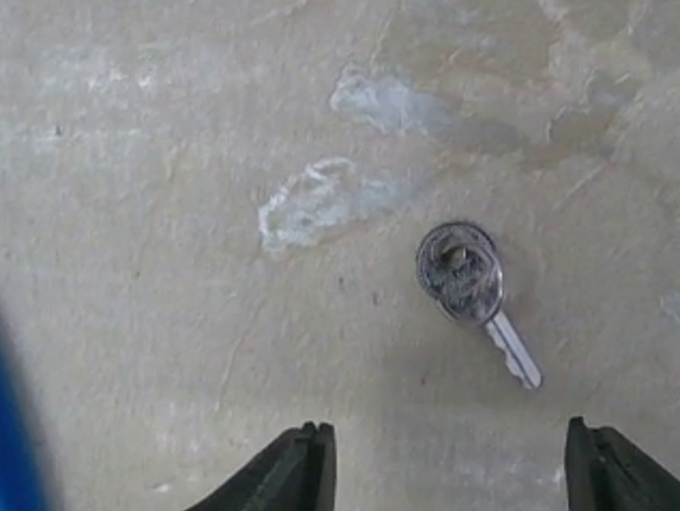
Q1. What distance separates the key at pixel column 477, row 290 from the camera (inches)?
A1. 6.6in

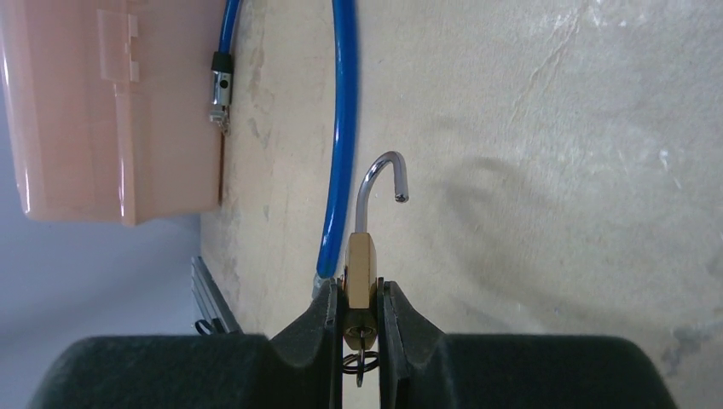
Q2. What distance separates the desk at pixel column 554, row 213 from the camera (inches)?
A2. 5.1in

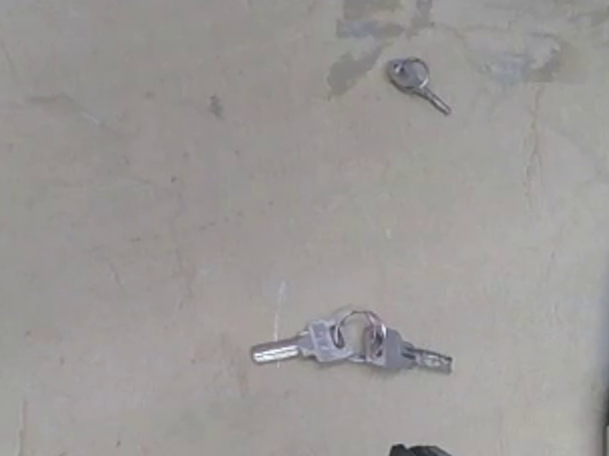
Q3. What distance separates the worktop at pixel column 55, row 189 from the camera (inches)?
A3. 13.6in

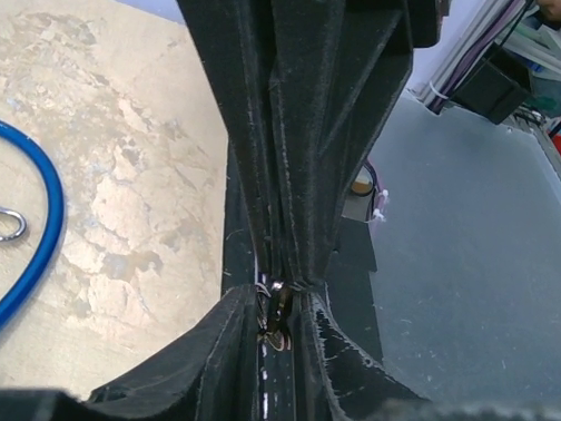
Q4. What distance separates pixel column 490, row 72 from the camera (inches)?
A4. 30.6in

